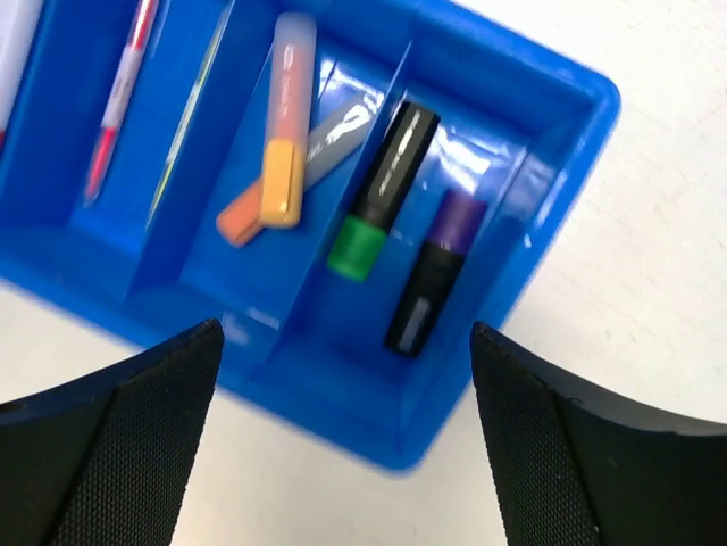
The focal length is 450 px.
Query: Find how much deeper the point at 442,104 is than the point at 122,490 in this image.
A. 0.324 m
B. 0.087 m
C. 0.167 m
Result: C
Query: Find how much deeper the point at 195,284 is than the point at 125,297 in this image.
A. 0.025 m
B. 0.052 m
Result: B
Query: Tell me the distance from the camera to the point at 385,291.
A. 0.158 m
B. 0.283 m
C. 0.509 m
Result: B
Query: Is the point at 490,206 more distant from the camera than 0.2 m?
A. Yes
B. No
Result: A
